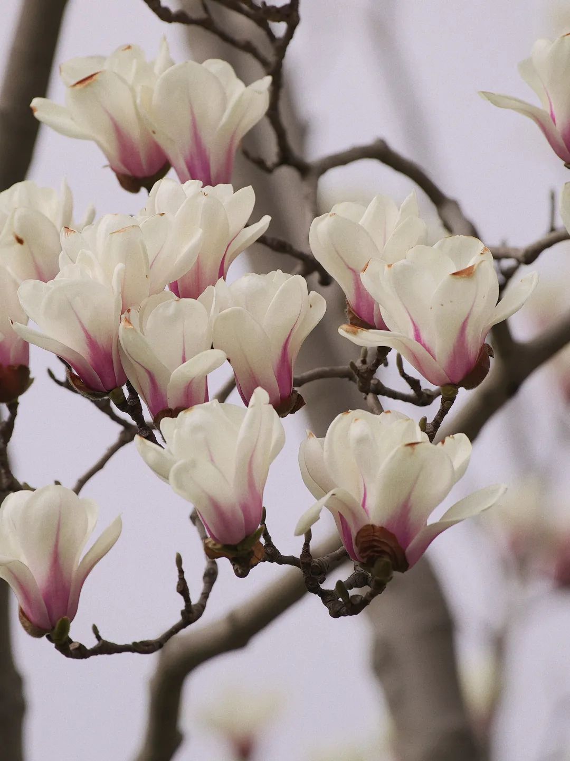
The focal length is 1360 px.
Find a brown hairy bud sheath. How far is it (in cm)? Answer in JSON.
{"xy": [380, 547], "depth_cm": 59.7}
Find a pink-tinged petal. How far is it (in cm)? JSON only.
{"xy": [256, 456], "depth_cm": 57.8}
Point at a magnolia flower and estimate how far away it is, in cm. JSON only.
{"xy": [386, 485], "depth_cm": 57.9}
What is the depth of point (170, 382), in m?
0.620
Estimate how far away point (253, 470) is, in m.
0.583
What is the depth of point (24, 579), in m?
0.636
